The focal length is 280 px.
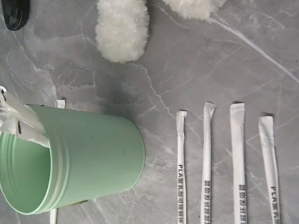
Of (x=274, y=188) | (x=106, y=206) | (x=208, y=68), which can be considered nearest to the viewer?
(x=274, y=188)

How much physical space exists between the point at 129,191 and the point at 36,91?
270mm

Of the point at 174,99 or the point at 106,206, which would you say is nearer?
the point at 174,99

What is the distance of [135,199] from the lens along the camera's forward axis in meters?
0.379

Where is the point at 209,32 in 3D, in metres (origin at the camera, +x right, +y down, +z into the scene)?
(0.068, -0.084, 0.345)

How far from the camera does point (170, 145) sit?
1.178 feet

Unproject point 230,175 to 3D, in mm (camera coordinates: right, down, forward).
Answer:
(89, 67, 316)

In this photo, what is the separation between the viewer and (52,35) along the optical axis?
49.9 centimetres

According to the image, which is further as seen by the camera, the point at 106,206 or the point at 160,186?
the point at 106,206

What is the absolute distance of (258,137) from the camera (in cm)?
30.7

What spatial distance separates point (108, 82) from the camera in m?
0.422

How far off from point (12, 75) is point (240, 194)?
492 mm

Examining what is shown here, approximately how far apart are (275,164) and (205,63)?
0.130 metres

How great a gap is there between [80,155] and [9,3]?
391 millimetres

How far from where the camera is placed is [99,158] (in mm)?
303

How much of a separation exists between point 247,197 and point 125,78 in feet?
0.707

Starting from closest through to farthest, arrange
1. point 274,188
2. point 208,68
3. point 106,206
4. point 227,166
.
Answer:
1. point 274,188
2. point 227,166
3. point 208,68
4. point 106,206

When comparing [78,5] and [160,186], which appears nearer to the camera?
[160,186]

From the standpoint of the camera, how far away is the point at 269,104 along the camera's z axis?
30.5 centimetres

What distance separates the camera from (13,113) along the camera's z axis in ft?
0.712

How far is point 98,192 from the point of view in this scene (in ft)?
1.055

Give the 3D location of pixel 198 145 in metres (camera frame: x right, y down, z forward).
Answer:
(0.057, 0.039, 0.339)

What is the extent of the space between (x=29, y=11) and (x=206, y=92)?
0.400 metres
